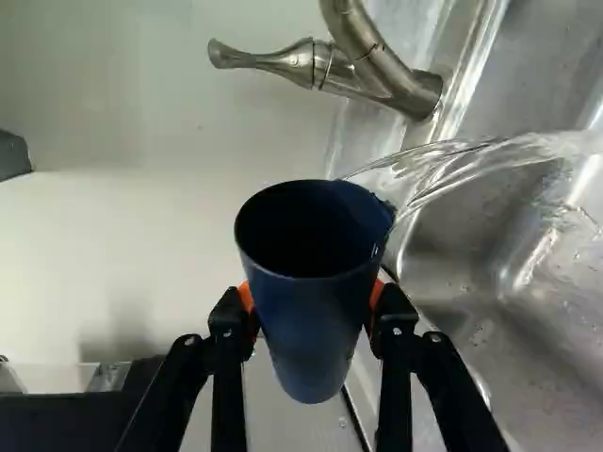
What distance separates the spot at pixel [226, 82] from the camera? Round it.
Its depth is about 32 centimetres.
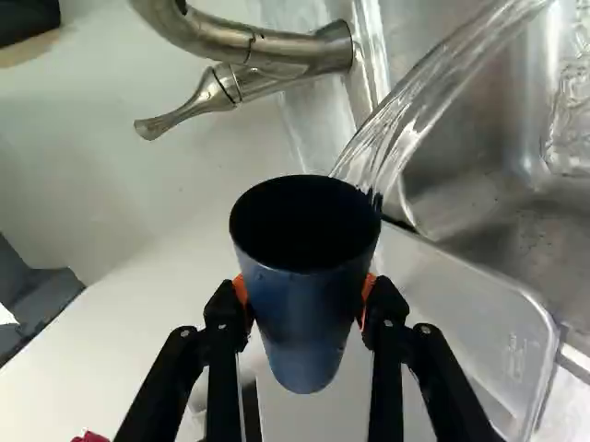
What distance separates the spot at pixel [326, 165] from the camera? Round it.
Its depth is about 39 centimetres.
